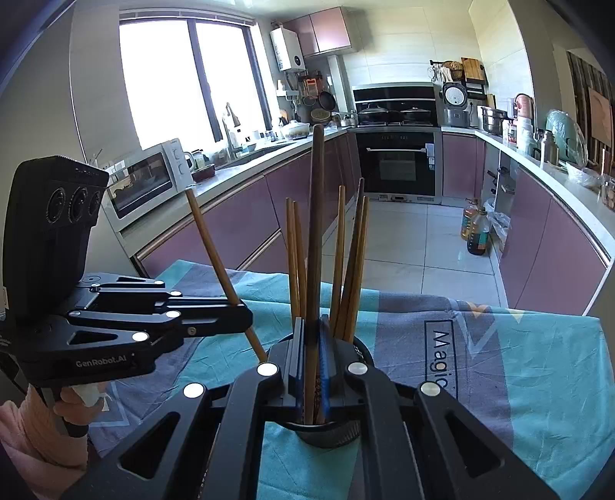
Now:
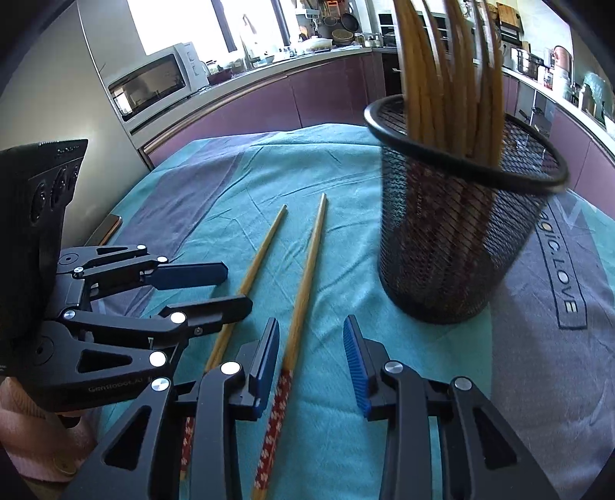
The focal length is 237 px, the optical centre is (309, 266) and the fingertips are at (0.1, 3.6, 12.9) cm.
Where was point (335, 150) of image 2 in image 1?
[278, 313]
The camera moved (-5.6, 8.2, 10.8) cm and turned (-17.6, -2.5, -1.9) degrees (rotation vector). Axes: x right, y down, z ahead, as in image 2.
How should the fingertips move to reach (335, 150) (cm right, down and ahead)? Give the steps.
In image 1: (278, 313)
Lens distortion: too large to triangulate
Estimated depth: about 22.7 cm
Right of the camera: about 2.8 cm
Down from the camera: about -12.1 cm
Offset = (right, down, depth) - fingertips = (2.8, -12.1, 22.7) - (0.1, 3.6, 12.9) = (2.7, -15.7, 9.8) cm
Between the fingers? no
